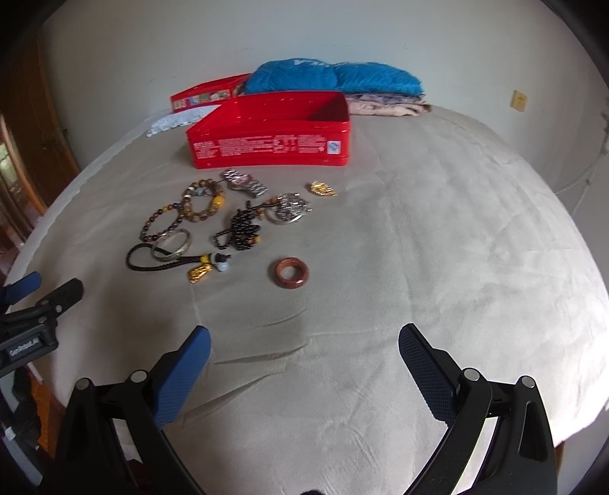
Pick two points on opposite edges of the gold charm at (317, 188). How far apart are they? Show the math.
Real size ~ 3.3 cm
Endpoints: (308, 186), (335, 192)
Size in the image = sqrt((335 - 308)**2 + (192 - 186)**2) = 28 px
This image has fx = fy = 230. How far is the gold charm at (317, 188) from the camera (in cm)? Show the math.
Distance = focal length * real size / size in the image = 230 * 3.3 / 28 = 27.1 cm
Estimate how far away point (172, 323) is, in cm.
17.4
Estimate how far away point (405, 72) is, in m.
0.454
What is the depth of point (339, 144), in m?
0.291
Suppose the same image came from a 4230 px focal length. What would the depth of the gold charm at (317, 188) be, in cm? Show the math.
Distance = focal length * real size / size in the image = 4230 * 3.3 / 28 = 498.5 cm
